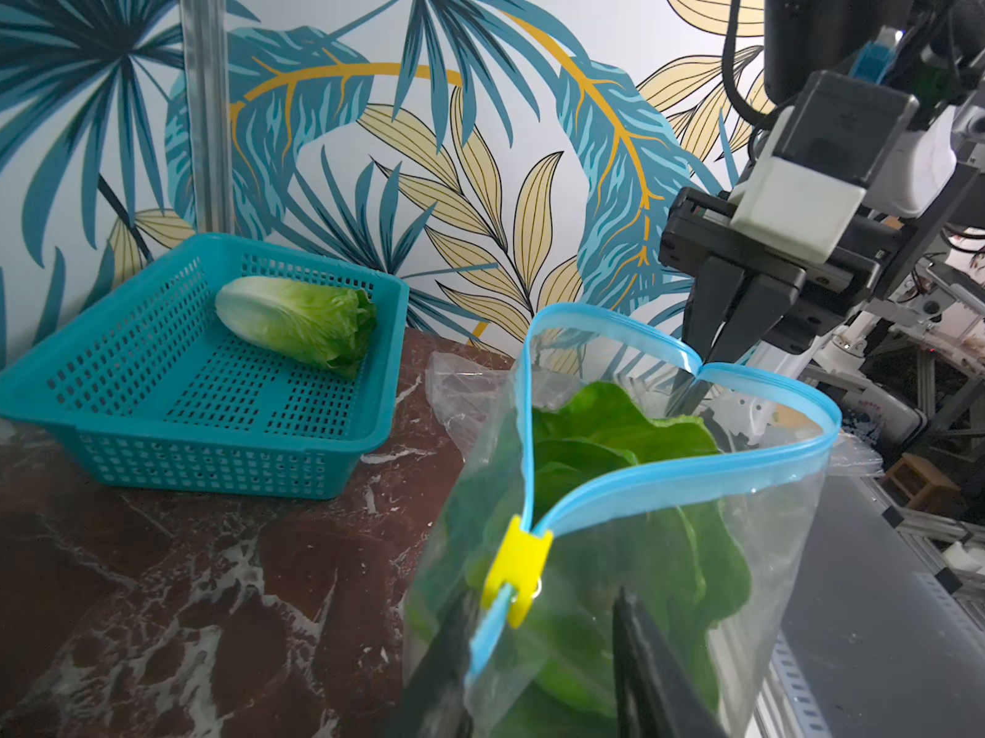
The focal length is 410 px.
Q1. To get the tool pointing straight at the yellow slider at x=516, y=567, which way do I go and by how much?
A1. left: 0.006m; up: 0.018m

